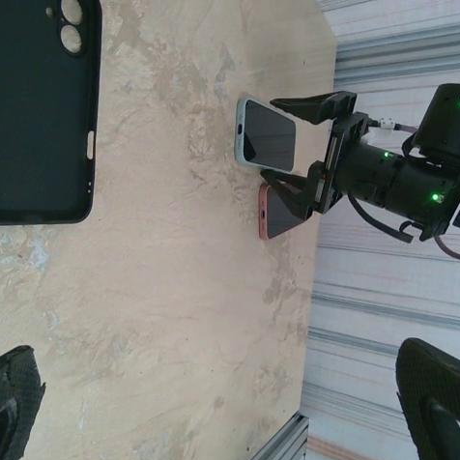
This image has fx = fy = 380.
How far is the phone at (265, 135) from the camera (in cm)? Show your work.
True size ~ 7.4 cm
Endpoints: (264, 167), (267, 106)
Size in pixels = sqrt((267 - 264)**2 + (167 - 106)**2) = 61 px
Depth = focal length * true size / size in pixels = 380 * 7.4 / 61 = 46.1 cm
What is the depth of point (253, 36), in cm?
43.8
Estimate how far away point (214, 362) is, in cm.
42.7
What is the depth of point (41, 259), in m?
0.24
